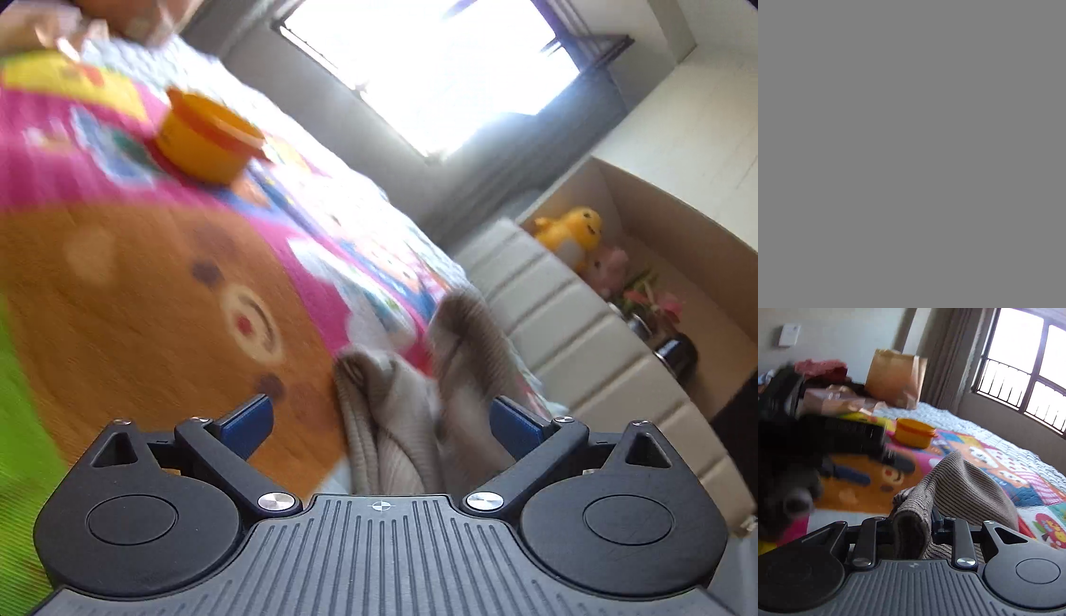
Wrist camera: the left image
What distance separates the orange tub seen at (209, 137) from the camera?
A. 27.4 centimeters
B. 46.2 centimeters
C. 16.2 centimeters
A
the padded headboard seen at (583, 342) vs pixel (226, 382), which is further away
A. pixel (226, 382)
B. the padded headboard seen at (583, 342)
B
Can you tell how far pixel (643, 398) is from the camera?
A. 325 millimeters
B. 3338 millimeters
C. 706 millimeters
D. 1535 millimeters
C
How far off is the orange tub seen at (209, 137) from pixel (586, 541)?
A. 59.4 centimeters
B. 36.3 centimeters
B
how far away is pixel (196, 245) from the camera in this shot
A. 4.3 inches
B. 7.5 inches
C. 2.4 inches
B
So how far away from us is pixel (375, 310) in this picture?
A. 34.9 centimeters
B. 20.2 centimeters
A
